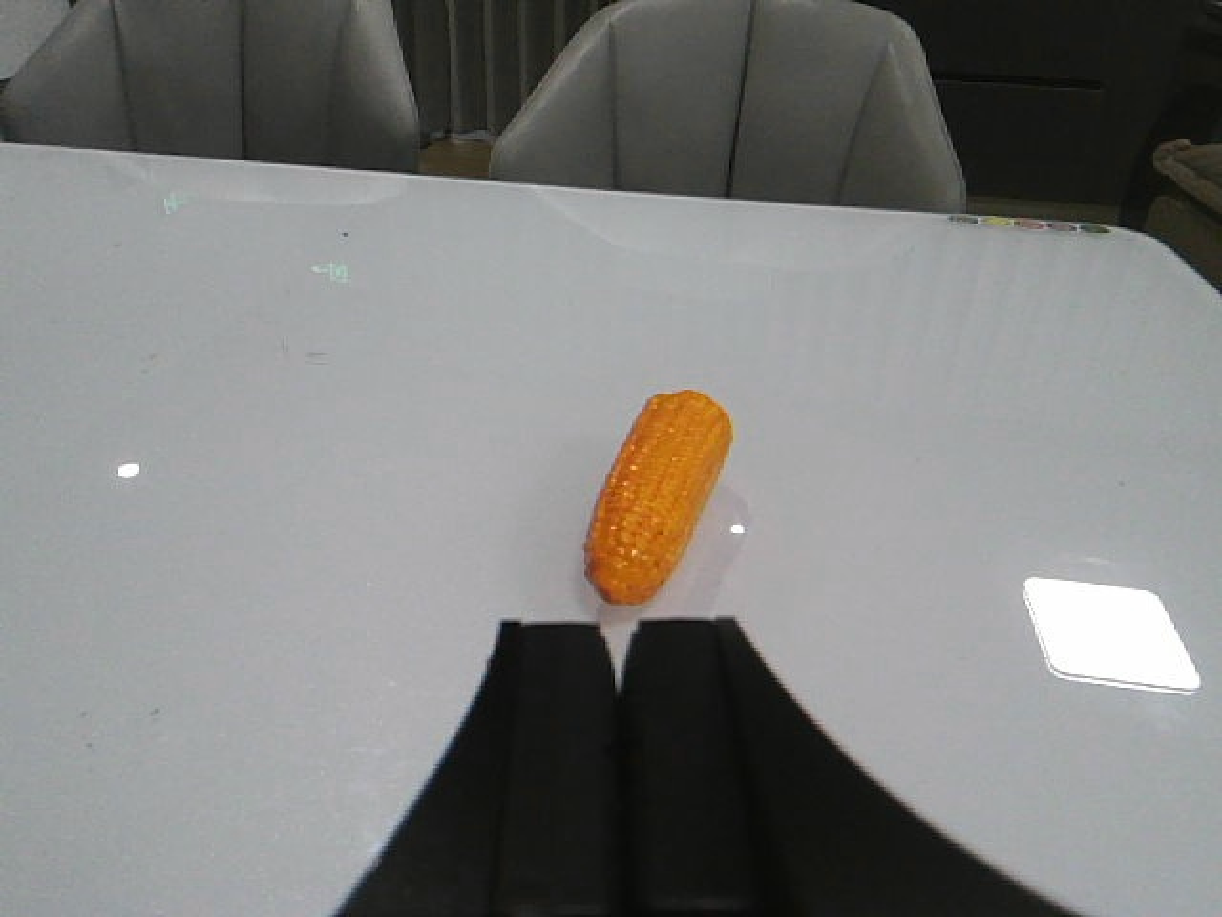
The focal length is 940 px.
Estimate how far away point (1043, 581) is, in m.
0.406
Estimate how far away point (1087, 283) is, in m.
0.722
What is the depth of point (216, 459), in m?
0.459
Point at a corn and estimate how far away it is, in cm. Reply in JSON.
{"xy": [673, 453], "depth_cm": 40.8}
